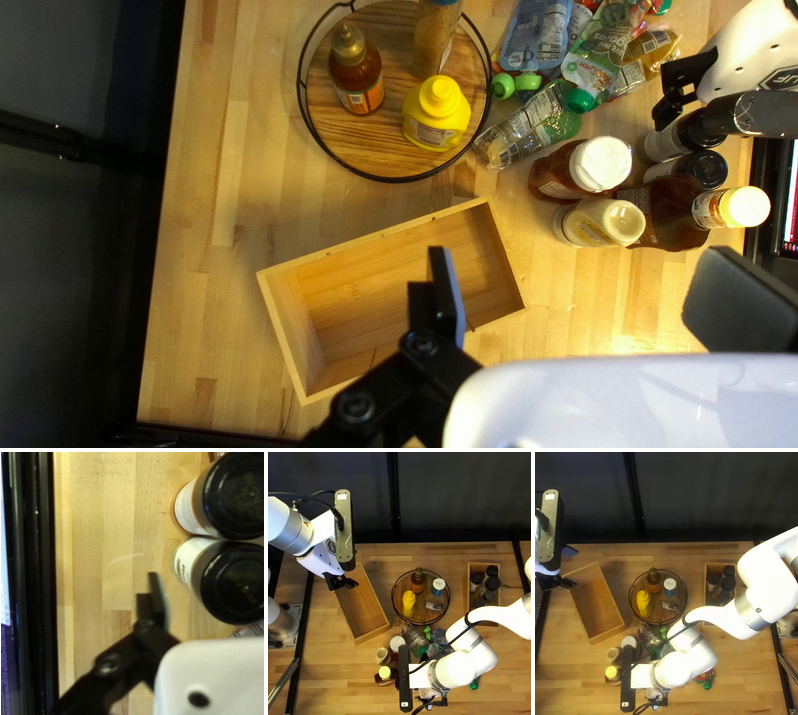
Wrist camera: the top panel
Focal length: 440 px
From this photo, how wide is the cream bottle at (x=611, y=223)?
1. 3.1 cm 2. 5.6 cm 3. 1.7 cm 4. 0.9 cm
2
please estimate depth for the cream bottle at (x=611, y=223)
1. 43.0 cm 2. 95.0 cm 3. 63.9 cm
1
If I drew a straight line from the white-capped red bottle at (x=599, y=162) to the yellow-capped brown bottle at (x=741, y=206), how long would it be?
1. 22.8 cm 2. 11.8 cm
2
